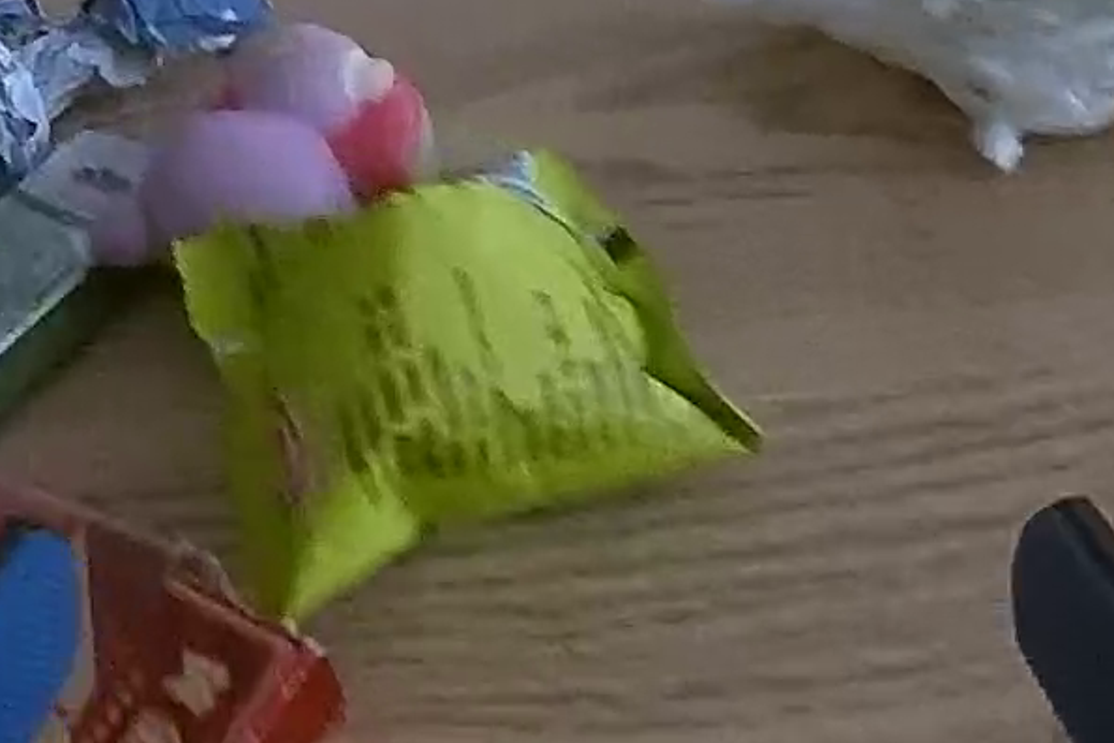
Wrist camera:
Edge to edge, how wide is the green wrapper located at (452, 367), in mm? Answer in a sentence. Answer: Side to side, the width of the green wrapper located at (452, 367) is about 78 mm.
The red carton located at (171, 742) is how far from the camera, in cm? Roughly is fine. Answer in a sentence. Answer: The red carton located at (171, 742) appears at a camera distance of 14 cm.
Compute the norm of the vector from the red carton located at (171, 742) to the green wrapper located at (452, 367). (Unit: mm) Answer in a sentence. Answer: The distance of the red carton located at (171, 742) from the green wrapper located at (452, 367) is about 69 mm.
